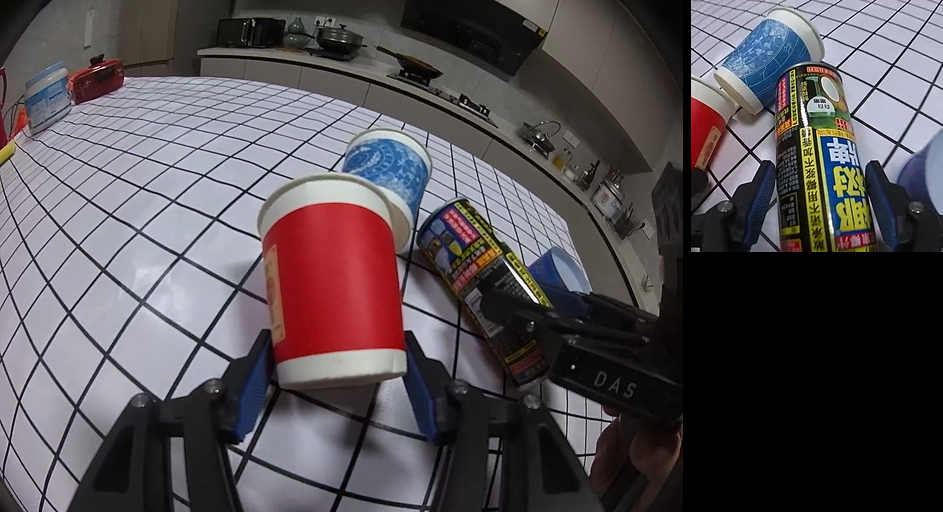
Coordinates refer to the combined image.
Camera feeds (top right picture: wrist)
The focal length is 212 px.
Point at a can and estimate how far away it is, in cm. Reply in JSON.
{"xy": [822, 166], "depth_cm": 10.1}
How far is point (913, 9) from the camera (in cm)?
27.2
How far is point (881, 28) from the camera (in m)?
0.248
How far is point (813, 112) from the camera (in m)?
0.121
